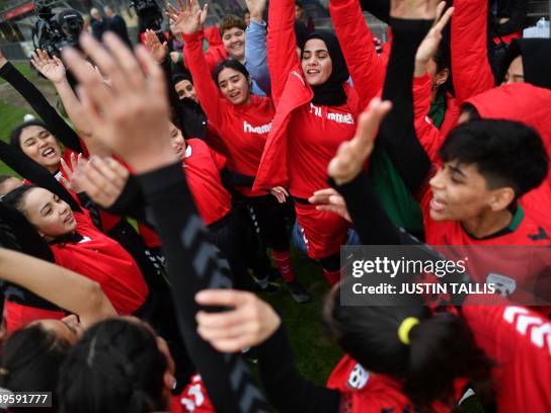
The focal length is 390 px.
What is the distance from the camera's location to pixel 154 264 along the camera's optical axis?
2777 millimetres

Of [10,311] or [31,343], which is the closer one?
[31,343]

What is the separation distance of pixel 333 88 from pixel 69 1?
729 inches

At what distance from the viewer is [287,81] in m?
2.49

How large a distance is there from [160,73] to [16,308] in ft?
5.16

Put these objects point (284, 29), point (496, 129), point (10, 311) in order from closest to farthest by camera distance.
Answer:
point (496, 129) → point (10, 311) → point (284, 29)

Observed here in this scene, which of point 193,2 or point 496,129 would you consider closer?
point 496,129

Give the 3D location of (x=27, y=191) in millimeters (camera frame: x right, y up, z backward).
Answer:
(-1326, 79, -2145)

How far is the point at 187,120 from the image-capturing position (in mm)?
3013

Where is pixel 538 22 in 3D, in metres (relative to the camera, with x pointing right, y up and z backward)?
(3.48, 2.43, -5.14)

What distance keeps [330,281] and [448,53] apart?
6.11 ft

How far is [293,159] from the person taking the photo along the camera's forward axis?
279 centimetres

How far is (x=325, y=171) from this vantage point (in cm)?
275

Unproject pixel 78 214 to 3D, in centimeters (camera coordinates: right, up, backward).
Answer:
(-125, -5, -254)

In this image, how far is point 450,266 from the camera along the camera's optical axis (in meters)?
1.57

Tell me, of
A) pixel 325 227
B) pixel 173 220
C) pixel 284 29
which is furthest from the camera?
pixel 325 227

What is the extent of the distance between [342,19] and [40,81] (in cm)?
1484

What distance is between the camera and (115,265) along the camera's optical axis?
2177 millimetres

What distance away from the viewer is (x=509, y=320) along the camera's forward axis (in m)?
1.15

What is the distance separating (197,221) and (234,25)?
3.81 m

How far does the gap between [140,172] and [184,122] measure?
224cm

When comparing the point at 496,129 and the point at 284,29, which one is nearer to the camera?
the point at 496,129

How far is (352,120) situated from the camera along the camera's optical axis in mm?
2598
